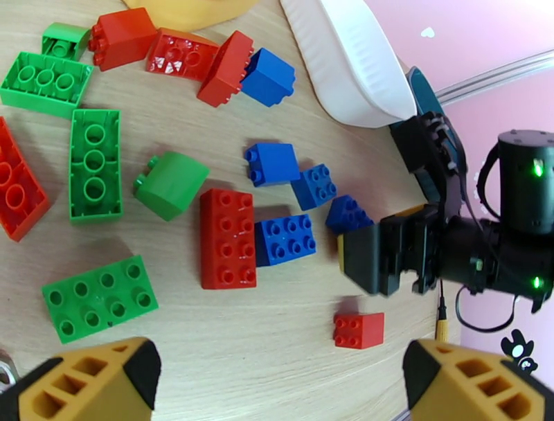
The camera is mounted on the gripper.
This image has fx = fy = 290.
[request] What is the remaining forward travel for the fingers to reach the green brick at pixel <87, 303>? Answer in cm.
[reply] 2.7 cm
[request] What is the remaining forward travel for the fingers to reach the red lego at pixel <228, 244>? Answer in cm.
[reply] 9.1 cm
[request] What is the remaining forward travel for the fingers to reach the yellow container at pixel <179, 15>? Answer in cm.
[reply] 16.3 cm
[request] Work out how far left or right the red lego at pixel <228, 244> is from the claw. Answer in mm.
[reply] 33 mm to the left
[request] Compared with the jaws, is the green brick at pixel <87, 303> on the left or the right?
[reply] left
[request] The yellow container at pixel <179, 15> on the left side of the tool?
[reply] yes
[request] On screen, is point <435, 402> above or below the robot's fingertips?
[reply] below
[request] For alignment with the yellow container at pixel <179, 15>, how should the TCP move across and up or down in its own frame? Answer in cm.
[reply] 7.7 cm to the left / 14.2 cm up
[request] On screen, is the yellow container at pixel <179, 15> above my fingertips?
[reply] yes
